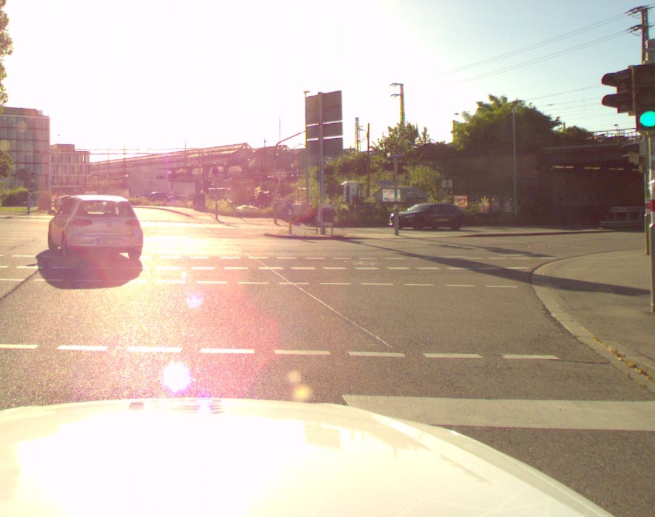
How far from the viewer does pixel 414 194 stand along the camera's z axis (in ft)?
143

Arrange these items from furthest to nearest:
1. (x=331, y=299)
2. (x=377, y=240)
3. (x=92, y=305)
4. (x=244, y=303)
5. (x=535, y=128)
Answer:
(x=535, y=128) > (x=377, y=240) > (x=331, y=299) > (x=244, y=303) > (x=92, y=305)

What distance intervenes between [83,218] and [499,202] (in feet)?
125

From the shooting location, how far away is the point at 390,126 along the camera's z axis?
255 feet

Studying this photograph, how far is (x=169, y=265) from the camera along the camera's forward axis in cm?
1149

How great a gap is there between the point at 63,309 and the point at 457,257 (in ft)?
36.8

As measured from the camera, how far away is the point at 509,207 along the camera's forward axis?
45535 millimetres

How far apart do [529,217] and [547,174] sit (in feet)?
15.5

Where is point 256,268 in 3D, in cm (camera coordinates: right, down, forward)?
(-148, 21, 1160)

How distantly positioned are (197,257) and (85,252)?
278 cm

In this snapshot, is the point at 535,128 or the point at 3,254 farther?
the point at 535,128

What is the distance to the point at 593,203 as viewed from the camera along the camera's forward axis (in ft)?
175

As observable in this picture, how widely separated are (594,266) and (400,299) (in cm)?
724

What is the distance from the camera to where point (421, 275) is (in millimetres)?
11596

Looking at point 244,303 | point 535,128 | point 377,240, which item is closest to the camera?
point 244,303

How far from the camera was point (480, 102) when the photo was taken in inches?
2162

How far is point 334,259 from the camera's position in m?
14.1

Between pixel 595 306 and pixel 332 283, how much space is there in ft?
11.5

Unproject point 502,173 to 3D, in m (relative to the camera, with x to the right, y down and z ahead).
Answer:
(13.01, -6.87, 50.22)

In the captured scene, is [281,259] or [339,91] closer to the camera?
[281,259]

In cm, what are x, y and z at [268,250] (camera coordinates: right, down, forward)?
(-167, -19, 1571)

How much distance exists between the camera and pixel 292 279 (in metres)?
10.3

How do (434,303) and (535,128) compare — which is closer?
(434,303)
